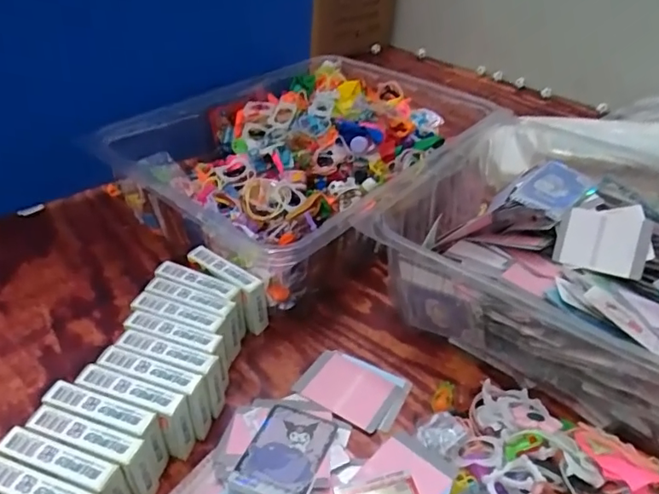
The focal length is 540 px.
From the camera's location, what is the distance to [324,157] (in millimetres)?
707

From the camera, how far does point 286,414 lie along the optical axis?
1.606 ft

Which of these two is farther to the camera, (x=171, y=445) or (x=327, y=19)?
(x=327, y=19)

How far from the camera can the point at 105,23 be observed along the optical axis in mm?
497

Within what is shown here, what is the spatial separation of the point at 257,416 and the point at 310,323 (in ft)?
0.422

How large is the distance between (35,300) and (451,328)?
0.450 m

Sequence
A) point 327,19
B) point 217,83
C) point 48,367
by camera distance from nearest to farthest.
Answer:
point 48,367 → point 217,83 → point 327,19

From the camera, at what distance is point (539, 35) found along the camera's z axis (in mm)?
1441

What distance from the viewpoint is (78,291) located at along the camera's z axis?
0.614 meters

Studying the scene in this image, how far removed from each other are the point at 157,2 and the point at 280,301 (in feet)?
0.992

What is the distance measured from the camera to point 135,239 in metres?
0.702

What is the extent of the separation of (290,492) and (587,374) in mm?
269

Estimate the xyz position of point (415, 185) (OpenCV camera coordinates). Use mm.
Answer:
(95, -68, 598)

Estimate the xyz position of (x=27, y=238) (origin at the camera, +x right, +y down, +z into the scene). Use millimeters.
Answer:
(-395, -12, 709)

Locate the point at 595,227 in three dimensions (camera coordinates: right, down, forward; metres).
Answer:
(0.289, -0.021, 0.589)

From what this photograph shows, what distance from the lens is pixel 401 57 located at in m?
1.298

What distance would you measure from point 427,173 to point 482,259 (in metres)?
0.114

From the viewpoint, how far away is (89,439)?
39.9 cm

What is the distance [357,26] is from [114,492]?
1.116 meters

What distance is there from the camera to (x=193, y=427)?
455mm

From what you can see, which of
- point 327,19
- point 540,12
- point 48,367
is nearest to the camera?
point 48,367

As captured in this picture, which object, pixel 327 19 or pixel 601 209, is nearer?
pixel 601 209

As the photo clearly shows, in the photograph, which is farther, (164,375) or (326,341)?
(326,341)
